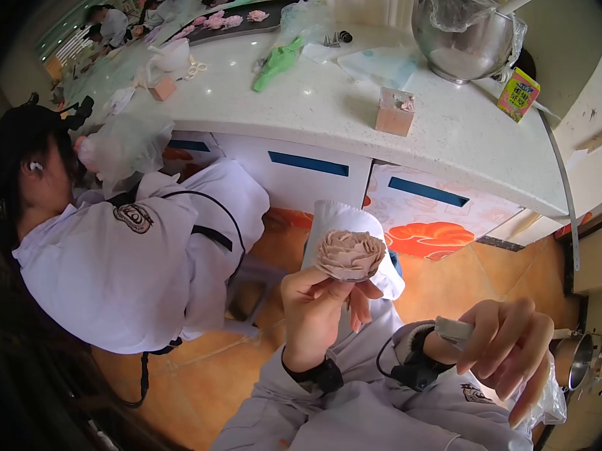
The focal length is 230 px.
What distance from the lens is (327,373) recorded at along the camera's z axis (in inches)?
10.93

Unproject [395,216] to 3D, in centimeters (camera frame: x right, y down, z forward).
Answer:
(30.3, -2.9, 70.7)

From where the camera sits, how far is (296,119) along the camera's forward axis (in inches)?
13.46

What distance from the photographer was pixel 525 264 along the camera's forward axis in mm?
819

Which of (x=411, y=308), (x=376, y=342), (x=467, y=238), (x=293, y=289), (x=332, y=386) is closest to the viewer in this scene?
(x=293, y=289)

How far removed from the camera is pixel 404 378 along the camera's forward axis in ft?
0.69

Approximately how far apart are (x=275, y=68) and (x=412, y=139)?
0.29m

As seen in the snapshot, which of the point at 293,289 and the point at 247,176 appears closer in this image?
the point at 293,289

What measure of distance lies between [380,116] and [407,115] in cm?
3.9

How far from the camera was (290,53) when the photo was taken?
0.38 meters

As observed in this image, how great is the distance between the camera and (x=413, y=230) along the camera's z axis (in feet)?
2.46

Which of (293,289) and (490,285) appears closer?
(293,289)

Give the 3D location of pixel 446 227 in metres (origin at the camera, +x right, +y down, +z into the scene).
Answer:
(0.478, 0.009, 0.655)

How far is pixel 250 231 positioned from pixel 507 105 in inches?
28.86

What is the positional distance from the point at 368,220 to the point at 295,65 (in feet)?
1.16

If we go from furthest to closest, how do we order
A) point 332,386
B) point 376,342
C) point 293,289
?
point 376,342
point 332,386
point 293,289

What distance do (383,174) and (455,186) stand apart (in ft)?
0.59

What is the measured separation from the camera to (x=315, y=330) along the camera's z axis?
8.07 inches

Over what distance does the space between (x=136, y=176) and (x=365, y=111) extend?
39.4 cm

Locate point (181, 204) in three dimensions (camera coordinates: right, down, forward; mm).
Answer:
(-224, -38, 393)

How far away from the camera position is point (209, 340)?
3.132 feet

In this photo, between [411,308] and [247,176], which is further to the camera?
[411,308]

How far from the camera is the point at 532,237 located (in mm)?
718
